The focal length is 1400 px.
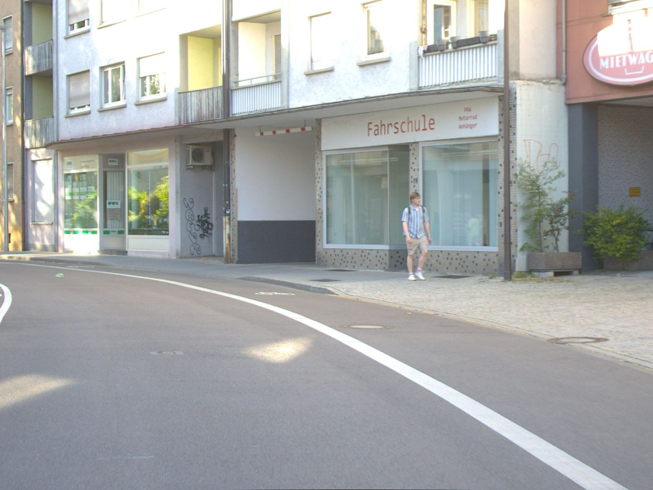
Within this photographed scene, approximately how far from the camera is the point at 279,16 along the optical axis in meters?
39.7

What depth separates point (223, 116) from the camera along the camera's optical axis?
1532 inches

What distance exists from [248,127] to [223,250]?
3.57 m

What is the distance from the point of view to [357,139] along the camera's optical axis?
3423 centimetres

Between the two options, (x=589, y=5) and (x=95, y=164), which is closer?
(x=589, y=5)

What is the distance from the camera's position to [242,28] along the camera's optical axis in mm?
39297

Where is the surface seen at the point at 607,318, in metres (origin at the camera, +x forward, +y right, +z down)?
(20.44, 4.11, 1.07)

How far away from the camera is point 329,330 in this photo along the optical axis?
1870cm

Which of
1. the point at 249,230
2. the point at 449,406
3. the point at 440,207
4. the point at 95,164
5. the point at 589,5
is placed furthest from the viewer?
the point at 95,164

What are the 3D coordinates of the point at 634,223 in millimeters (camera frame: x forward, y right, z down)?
(28599, 6322, -445)

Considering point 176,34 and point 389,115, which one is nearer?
point 389,115

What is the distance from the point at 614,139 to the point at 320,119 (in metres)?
9.11

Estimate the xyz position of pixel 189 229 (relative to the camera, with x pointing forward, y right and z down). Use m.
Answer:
(42.62, -4.18, -0.47)

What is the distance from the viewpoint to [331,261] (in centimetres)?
3417

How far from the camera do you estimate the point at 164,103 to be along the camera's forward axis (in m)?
44.1

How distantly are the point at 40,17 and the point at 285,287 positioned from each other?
28.9 m

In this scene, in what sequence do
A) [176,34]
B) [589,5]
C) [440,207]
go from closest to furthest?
[589,5] < [440,207] < [176,34]

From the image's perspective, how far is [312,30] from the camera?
119ft

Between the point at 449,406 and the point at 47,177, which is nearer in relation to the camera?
the point at 449,406

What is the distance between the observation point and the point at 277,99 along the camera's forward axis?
3777cm

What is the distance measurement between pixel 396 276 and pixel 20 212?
28356 mm

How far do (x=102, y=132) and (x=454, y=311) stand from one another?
28037mm

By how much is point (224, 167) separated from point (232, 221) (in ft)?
5.40
